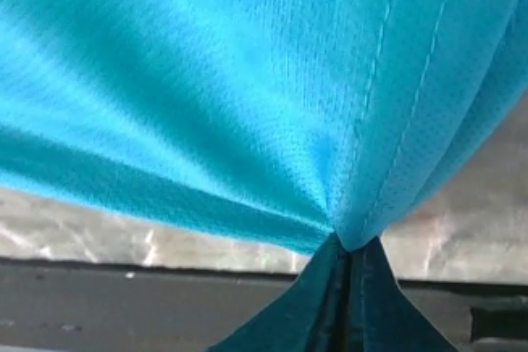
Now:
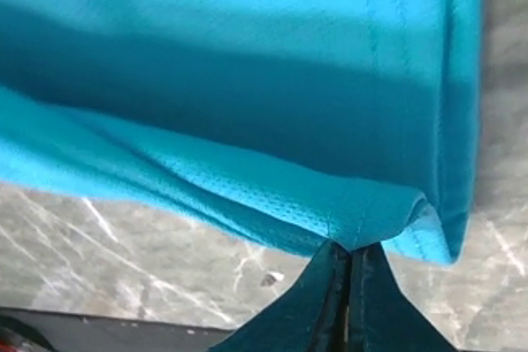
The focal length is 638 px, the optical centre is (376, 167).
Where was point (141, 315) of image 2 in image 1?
out of view
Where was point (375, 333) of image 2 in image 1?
on the gripper
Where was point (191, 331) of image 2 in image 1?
out of view
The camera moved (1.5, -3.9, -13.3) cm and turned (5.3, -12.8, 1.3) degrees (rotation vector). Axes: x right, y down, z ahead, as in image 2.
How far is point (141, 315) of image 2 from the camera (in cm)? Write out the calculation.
Same point in image 1: out of view, so can't triangulate
Depth by eye ≈ 40.8 cm
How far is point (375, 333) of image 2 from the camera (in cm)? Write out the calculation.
Same point in image 1: it moves with the camera, so can't triangulate
Depth by eye ≈ 8.7 cm
